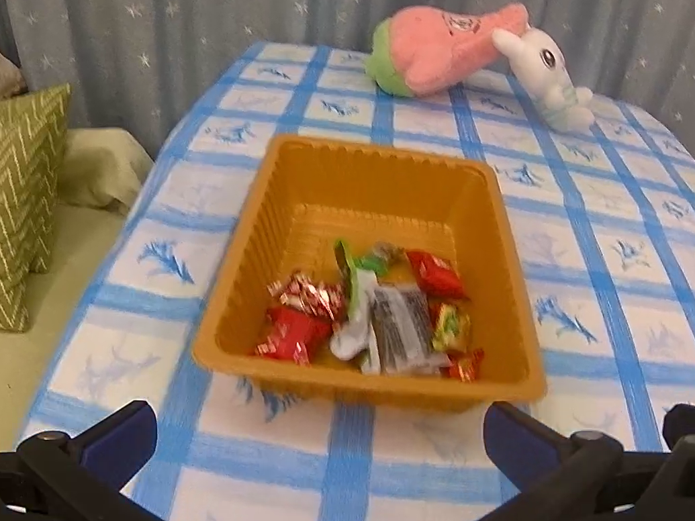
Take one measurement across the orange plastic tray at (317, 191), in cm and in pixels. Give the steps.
Actual size ≈ 21.4 cm
Edges: (224, 256), (527, 292)
Size in pixels = √((527 - 224)² + (292 - 256)²) = 305 px
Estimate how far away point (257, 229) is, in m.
0.377
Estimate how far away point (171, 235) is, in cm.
44.8
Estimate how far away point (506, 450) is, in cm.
12.1
